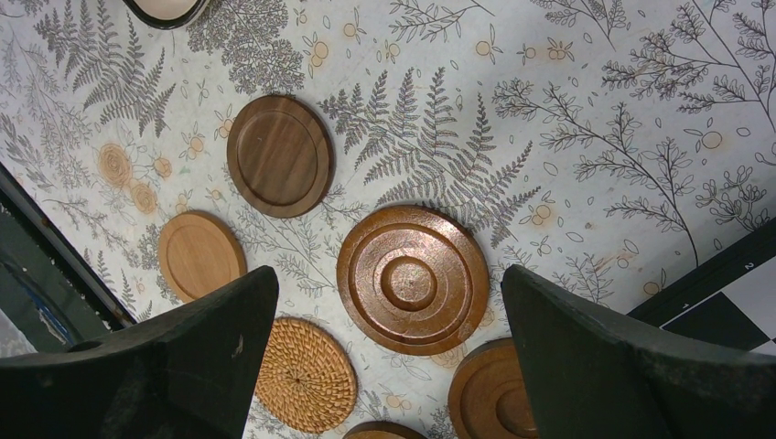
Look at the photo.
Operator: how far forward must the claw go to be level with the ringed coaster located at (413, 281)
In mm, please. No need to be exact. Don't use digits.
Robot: sixty-seven millimetres
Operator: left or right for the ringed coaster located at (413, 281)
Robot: right
